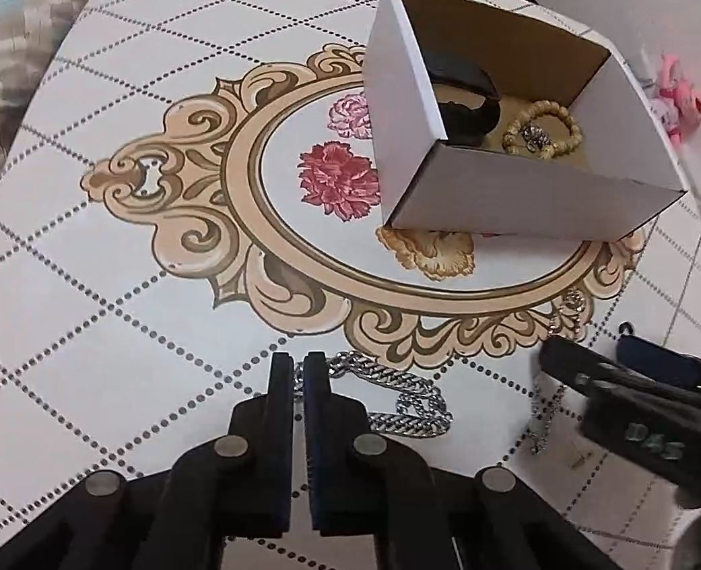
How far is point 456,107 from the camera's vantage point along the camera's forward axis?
213mm

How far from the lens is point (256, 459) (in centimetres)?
7.5

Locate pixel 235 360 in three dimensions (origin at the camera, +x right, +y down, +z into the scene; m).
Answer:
(-0.048, 0.032, 0.169)

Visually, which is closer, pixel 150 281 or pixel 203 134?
pixel 150 281

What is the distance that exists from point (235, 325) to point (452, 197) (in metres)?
0.111

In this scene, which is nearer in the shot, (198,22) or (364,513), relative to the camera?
(364,513)

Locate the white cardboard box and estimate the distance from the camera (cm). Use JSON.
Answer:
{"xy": [527, 196], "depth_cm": 18.0}

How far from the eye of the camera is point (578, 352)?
16.5 cm

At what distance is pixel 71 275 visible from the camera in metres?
0.162

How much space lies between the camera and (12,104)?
0.205 metres

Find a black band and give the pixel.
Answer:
(463,98)

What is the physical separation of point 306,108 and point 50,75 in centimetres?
17.7

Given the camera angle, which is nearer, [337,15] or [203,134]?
[203,134]

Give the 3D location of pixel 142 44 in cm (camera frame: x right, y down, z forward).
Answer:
(-13.5, -16.0, 21.5)

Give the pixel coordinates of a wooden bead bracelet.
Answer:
(544, 129)

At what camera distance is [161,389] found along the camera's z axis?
0.518 feet

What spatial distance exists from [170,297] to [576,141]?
0.282 metres

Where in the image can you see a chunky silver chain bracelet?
(392, 398)

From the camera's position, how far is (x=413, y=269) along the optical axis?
0.663 feet

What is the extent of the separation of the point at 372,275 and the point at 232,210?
74 millimetres

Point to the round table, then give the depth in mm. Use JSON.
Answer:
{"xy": [76, 310], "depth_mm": 157}

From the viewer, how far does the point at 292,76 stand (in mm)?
228
